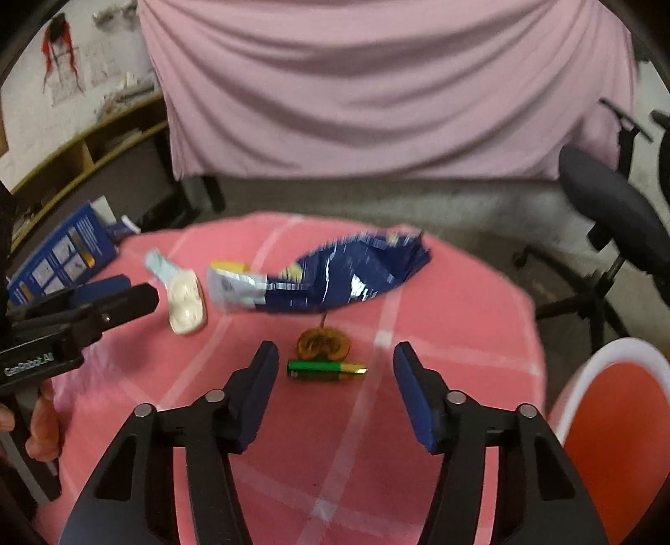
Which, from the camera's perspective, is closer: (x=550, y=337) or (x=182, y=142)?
(x=550, y=337)

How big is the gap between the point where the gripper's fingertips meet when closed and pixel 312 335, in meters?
0.020

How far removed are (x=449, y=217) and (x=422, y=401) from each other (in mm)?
1021

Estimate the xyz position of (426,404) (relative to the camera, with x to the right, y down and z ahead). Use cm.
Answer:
(2.9, 3.9, 7.0)

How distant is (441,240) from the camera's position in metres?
0.925

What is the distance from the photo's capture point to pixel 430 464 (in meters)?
0.087

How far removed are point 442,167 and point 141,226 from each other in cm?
135.2

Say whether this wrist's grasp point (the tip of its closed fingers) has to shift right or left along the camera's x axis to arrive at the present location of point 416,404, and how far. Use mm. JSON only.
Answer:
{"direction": "right", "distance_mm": 27}

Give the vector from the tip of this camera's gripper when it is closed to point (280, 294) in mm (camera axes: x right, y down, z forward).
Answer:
(-31, -28, 17)

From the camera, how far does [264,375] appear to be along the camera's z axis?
0.093 metres

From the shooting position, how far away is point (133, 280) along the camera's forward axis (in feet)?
0.643

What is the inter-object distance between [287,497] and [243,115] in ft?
3.356

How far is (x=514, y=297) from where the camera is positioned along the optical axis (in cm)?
16.0

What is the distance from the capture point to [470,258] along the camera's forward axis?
182 millimetres

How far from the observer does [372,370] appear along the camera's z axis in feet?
0.422

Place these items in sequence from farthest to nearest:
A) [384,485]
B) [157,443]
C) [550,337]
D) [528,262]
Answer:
1. [528,262]
2. [550,337]
3. [384,485]
4. [157,443]

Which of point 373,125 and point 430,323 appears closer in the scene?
point 430,323

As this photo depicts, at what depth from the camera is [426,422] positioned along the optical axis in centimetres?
6.7

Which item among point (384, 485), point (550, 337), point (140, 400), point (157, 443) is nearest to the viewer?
point (157, 443)

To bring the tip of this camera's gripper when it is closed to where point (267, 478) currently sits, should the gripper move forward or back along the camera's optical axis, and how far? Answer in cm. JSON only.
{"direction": "back", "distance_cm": 4.2}

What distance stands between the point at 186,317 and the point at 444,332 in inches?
6.47

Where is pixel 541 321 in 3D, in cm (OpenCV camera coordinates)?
(69.4, 13.9, 64.0)

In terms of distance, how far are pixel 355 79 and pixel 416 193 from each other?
49.3 centimetres

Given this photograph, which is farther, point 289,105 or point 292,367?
point 289,105

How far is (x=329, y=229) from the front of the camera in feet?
0.699

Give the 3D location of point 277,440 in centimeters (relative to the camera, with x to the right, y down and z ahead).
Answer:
(-2.6, 7.5, 10.2)

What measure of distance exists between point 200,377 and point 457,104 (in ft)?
2.850
